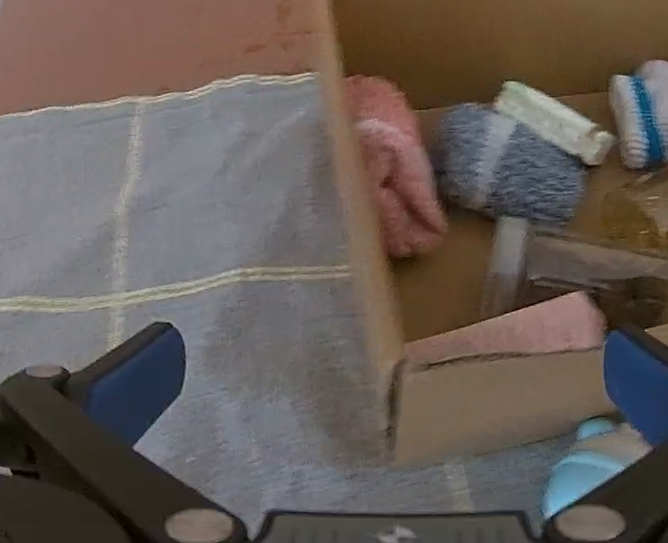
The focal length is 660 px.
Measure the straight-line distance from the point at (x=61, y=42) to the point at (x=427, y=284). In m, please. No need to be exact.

0.33 m

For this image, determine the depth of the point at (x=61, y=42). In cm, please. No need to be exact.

45 cm

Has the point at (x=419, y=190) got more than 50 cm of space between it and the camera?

no

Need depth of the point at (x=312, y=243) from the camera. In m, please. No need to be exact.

0.33 m

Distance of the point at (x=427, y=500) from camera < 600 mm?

yes

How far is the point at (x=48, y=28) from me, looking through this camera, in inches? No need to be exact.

18 in

